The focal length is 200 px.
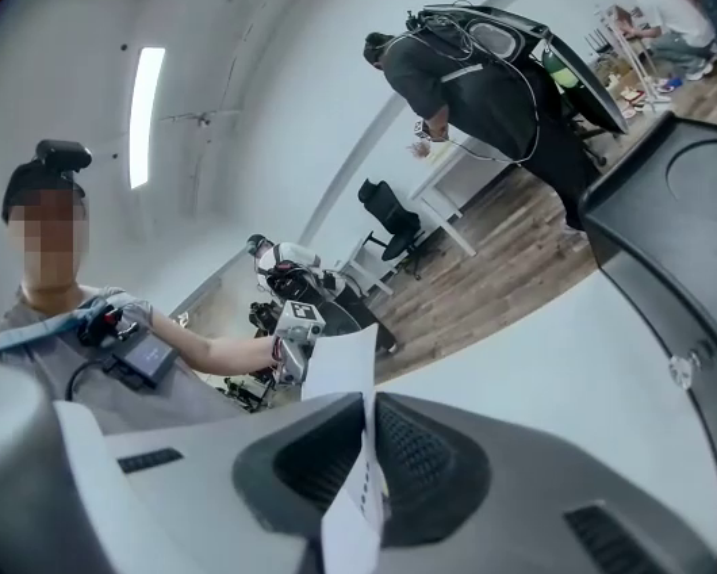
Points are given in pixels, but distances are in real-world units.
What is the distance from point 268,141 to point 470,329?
291.8 cm

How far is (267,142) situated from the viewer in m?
2.141

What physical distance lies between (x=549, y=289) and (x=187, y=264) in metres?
3.611

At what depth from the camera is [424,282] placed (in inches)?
81.21

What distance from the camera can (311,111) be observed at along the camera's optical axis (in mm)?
1827

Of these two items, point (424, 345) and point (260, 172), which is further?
point (260, 172)

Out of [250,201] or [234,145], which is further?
[250,201]

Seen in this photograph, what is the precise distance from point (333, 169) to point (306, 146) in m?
0.425

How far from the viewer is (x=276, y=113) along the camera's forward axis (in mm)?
1886

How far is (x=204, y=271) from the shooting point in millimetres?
2416

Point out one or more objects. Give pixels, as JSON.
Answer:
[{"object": "white page", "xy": [338, 360]}]

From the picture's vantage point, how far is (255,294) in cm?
418.5

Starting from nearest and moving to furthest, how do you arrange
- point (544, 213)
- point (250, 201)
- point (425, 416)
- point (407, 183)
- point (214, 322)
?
point (425, 416) < point (544, 213) < point (407, 183) < point (250, 201) < point (214, 322)

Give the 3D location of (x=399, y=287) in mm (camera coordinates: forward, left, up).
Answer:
(2540, -521, -8)

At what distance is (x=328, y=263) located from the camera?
322.9 cm

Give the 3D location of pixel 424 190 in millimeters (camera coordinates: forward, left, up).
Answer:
(1339, -462, 692)

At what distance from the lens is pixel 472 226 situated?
1.845 meters

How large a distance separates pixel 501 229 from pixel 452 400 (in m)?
1.738
